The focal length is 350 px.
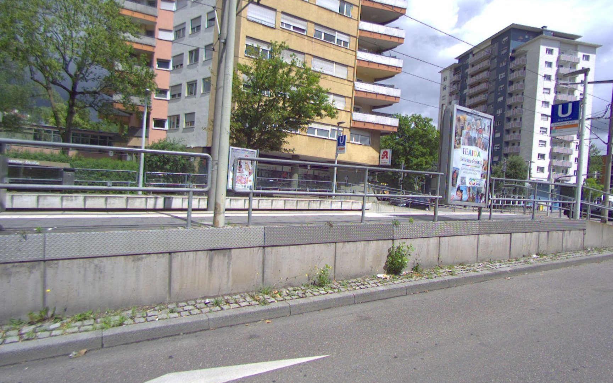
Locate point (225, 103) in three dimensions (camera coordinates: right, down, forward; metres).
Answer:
(-1.04, -1.08, 4.44)

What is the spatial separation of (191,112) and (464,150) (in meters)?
28.2

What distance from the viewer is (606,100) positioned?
19.8m

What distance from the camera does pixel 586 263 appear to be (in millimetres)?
8014

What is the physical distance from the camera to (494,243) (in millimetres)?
7557

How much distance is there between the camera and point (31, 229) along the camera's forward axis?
138 inches

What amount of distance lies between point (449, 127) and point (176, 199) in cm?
952

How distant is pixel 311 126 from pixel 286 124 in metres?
5.04

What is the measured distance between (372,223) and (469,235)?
2.67 m

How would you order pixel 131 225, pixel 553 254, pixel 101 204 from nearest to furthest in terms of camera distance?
pixel 131 225 → pixel 553 254 → pixel 101 204

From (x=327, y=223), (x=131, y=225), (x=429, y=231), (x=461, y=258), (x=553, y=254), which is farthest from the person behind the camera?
(x=553, y=254)

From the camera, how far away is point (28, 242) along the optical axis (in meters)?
3.41

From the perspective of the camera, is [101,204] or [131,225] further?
[101,204]

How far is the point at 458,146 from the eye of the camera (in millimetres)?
6891

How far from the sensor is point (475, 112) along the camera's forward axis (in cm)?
718

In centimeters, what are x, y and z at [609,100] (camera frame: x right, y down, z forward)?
(2076, -598, 2416)

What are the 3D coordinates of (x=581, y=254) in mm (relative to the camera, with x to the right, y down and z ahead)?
(6727, 1486, 8586)

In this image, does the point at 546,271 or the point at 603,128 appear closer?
the point at 546,271

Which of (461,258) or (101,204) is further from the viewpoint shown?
(101,204)

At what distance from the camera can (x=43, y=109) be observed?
32682mm

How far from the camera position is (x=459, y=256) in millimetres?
6932

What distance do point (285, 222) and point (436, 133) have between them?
3.63m

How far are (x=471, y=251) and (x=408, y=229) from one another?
6.32 ft
